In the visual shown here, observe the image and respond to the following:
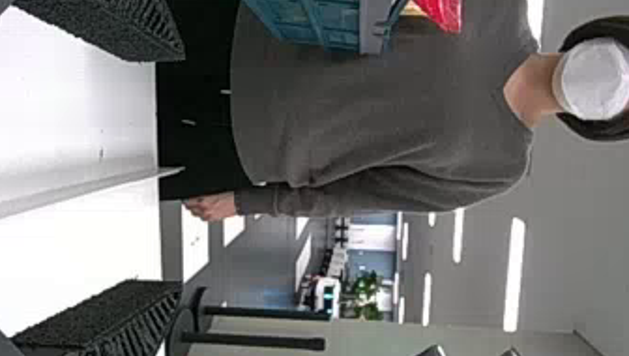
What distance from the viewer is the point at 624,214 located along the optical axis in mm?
2413

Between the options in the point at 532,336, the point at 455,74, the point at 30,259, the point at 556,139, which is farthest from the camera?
the point at 556,139

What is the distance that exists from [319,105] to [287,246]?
559.8cm

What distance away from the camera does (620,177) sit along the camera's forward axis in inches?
96.88

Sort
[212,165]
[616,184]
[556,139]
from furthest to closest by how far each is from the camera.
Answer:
1. [556,139]
2. [616,184]
3. [212,165]

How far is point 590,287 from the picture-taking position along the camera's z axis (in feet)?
8.988

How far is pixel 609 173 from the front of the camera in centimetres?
257.4

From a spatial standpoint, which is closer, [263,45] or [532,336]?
[263,45]

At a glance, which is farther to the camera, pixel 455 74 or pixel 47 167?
pixel 455 74

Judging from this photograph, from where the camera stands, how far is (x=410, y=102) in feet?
2.149

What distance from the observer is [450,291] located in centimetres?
669.6

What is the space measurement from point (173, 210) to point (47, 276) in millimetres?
2004

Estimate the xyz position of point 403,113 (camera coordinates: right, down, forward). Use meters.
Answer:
(0.147, -0.107, 0.660)

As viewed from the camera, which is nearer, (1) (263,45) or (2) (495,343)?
(1) (263,45)

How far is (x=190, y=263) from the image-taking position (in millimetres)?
2626

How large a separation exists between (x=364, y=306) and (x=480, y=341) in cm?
822.3

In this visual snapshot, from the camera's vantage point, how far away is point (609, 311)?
2.533 metres

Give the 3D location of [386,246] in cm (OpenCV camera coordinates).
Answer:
(257.5, 242.2, 1438.7)

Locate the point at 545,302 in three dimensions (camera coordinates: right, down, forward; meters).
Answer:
(1.972, 1.062, 3.376)

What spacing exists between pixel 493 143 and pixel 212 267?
2.676 metres

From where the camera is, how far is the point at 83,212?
480 millimetres

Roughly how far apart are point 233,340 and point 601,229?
2.489 metres

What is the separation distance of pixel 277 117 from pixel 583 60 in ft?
1.609
